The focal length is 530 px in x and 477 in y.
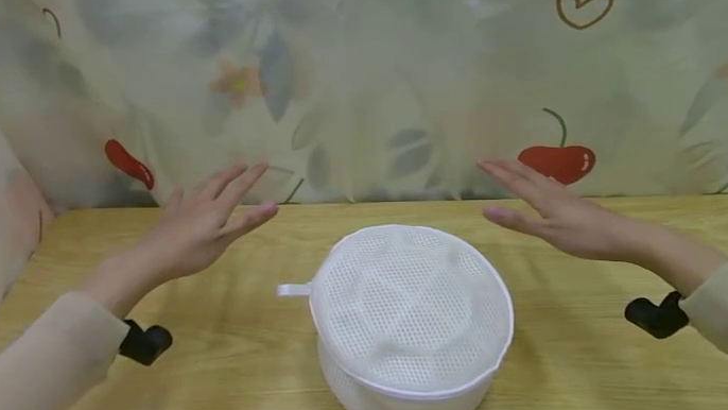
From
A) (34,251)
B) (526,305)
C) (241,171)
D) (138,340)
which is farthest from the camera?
(34,251)

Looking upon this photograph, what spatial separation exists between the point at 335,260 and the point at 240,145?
28.2cm

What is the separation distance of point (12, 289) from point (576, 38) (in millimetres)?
769

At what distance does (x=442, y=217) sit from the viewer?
0.746m

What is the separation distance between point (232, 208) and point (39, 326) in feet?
0.644

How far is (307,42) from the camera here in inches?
23.87

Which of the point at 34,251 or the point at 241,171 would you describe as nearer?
the point at 241,171

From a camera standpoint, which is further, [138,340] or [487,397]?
[487,397]

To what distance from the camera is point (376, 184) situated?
0.765m

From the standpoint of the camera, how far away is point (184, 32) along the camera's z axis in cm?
57.7

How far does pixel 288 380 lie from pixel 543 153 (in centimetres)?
45.2

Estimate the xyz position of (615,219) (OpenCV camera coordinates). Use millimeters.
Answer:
(207, 12, 456)

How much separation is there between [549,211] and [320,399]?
309 mm

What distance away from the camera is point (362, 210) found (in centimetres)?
76.8

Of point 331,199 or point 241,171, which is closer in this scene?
point 241,171

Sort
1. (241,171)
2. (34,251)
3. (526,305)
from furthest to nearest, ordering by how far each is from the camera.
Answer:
(34,251) > (526,305) > (241,171)

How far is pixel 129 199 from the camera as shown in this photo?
2.629 ft

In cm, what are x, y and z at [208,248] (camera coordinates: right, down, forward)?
(-14.1, 4.4, 47.4)

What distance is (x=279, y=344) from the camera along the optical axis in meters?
0.606

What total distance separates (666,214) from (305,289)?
0.551m

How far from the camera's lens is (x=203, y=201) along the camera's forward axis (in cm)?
51.9

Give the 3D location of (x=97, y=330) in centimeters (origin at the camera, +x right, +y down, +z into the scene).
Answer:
(-19.7, 10.3, 38.8)

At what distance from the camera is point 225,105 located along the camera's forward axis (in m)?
0.651
